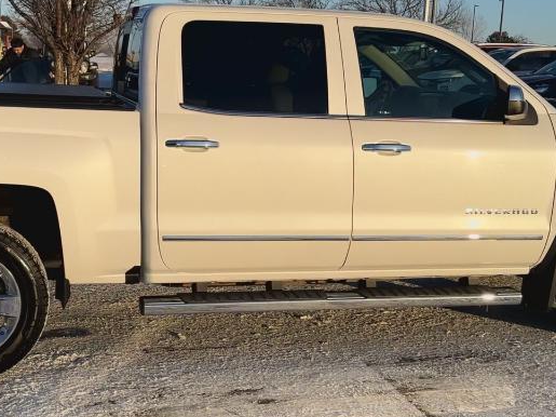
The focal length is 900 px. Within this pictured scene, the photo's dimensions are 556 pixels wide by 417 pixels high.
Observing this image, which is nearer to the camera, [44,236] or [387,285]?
[44,236]

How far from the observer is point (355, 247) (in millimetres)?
5033

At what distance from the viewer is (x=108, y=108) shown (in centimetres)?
465

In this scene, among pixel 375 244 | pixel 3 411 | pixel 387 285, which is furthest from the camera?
pixel 387 285

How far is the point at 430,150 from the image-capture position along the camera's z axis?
505 centimetres

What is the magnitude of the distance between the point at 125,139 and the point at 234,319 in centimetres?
173

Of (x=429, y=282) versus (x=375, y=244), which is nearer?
(x=375, y=244)

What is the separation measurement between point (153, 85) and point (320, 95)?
3.04 feet

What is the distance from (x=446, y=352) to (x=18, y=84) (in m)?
3.19

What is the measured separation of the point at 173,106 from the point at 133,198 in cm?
53

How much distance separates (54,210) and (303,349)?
66.0 inches

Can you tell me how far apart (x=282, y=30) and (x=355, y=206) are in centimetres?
107

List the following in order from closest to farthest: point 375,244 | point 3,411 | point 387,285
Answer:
1. point 3,411
2. point 375,244
3. point 387,285

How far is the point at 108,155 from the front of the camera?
460cm

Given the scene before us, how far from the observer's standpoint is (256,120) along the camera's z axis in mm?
4844

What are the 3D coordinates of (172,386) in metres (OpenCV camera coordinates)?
(-0.55, 0.91, 4.64)

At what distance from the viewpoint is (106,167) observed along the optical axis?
4.59 meters

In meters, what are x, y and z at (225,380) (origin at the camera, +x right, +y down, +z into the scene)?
(-0.28, 0.90, 4.75)

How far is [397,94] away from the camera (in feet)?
17.1

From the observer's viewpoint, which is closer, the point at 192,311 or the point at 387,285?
the point at 192,311

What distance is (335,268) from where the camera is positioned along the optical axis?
510 cm

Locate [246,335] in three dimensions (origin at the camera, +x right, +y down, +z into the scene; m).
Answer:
(-0.19, 0.78, 5.55)

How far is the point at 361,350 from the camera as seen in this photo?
17.5 feet
